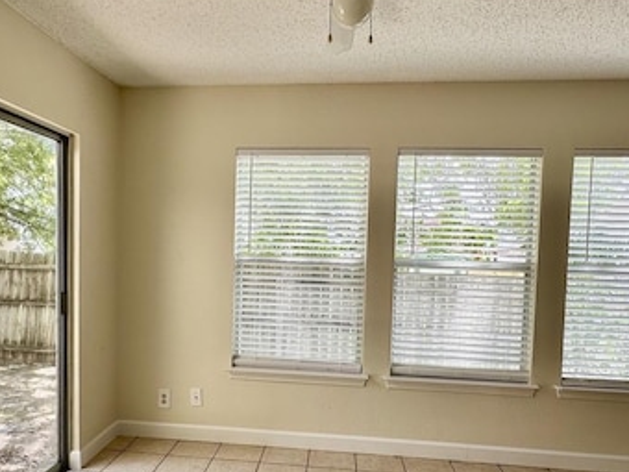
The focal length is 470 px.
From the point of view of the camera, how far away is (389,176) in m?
3.23

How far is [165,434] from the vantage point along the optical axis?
10.6 ft

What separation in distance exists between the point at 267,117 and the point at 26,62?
148 centimetres

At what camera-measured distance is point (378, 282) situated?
3.21m

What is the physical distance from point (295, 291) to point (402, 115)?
138 centimetres

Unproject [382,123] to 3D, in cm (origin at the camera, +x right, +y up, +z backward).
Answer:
(43, 73, -325)

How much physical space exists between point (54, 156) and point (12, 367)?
1247 mm

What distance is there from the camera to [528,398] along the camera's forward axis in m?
3.15

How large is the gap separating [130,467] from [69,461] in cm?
38

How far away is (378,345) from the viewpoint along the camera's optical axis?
10.5ft

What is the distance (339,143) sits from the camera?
325 centimetres

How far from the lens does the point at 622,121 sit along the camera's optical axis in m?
3.20

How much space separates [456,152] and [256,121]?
1.35 meters

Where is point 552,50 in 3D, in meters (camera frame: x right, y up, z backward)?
(1.27, 0.98, -2.77)

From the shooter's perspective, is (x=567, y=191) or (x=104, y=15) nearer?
(x=104, y=15)

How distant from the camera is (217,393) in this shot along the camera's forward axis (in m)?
3.23

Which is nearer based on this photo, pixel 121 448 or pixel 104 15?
pixel 104 15

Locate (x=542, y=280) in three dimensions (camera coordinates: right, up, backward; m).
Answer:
(1.45, -0.31, -3.15)

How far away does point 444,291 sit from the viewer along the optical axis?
3.20 m

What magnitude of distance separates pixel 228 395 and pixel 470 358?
1689 mm
